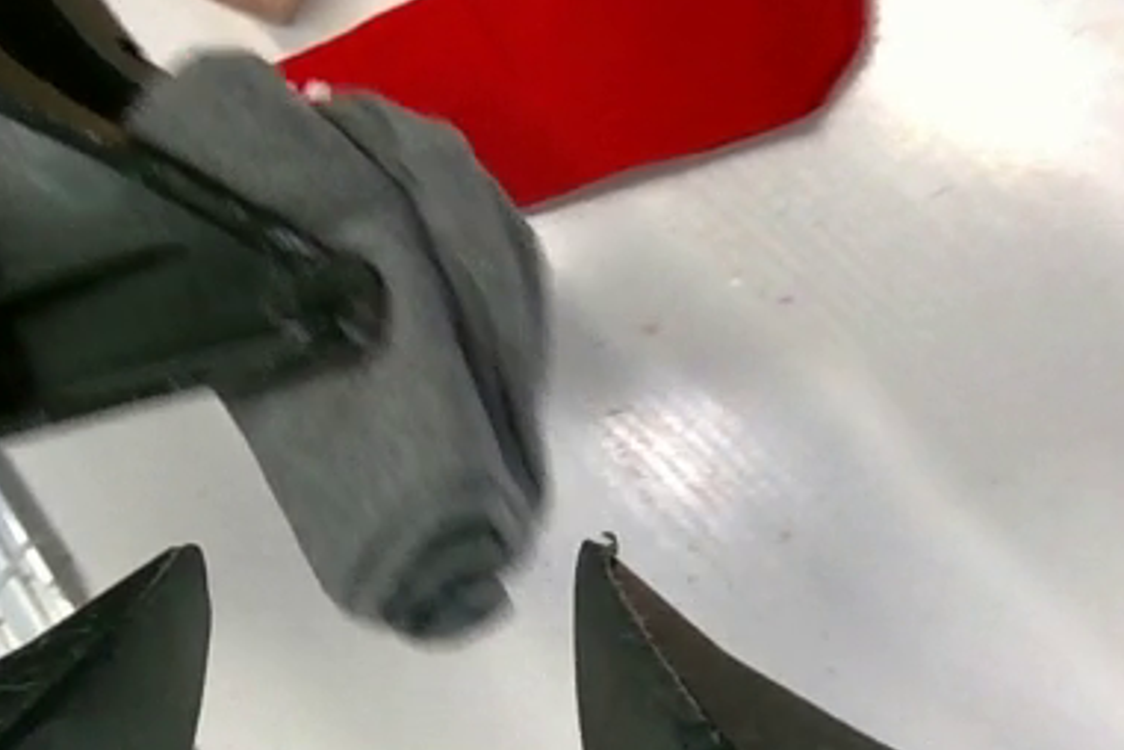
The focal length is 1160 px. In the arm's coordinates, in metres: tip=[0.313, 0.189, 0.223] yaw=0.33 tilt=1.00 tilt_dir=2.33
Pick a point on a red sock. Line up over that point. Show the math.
Red sock: at (682, 25)
Where the gripper would land: (519, 550)
Error right in the picture: about -0.039 m, after correcting for the viewing angle (in raw pixels, the point is right of the landing spot)
Error up in the picture: about 0.135 m
Picture right, in the arm's axes = (cos(yaw), sin(yaw)) = (cos(0.33), sin(0.33)) = (0.946, 0.324)
Picture up, in the arm's axes = (-sin(yaw), cos(yaw)) = (-0.324, 0.946)
Move = error right * picture right + error up * picture up = -0.039 * (0.946, 0.324) + 0.135 * (-0.324, 0.946) = (-0.081, 0.115) m
Goal = tip + move = (0.313, 0.189) + (-0.081, 0.115) = (0.232, 0.304) m
Length of the move = sqrt((-0.081)^2 + 0.115^2) = 0.141 m
Lined up before the move (within 0.02 m)? 0.141 >= 0.02, so no
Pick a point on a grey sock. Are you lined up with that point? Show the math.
Grey sock: at (399, 459)
Where the gripper would land: (519, 550)
Error right in the picture: about -0.014 m
Error up in the picture: about 0.013 m
Picture right, in the arm's axes = (cos(yaw), sin(yaw)) = (cos(0.33), sin(0.33)) = (0.946, 0.324)
Picture up, in the arm's axes = (-sin(yaw), cos(yaw)) = (-0.324, 0.946)
Move = error right * picture right + error up * picture up = -0.014 * (0.946, 0.324) + 0.013 * (-0.324, 0.946) = (-0.017, 0.008) m
Goal = tip + move = (0.313, 0.189) + (-0.017, 0.008) = (0.296, 0.197) m
Length of the move = sqrt((-0.017)^2 + 0.008^2) = 0.019 m
Lined up (within 0.02 m)? 0.019 < 0.02, so yes
